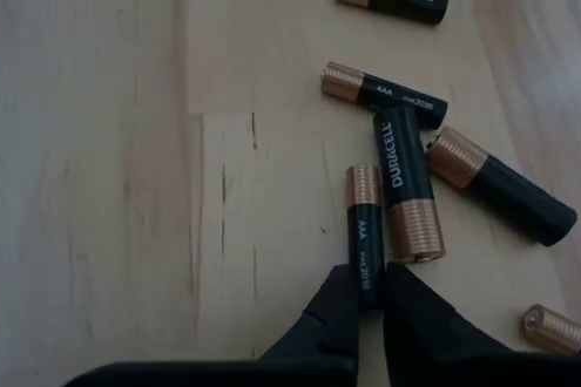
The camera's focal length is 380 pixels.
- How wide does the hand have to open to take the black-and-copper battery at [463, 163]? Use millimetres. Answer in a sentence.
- It's about 12 mm across.
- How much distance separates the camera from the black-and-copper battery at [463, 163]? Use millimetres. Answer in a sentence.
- That's 115 mm.
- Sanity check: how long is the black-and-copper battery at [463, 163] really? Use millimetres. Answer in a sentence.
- It measures roughly 48 mm.
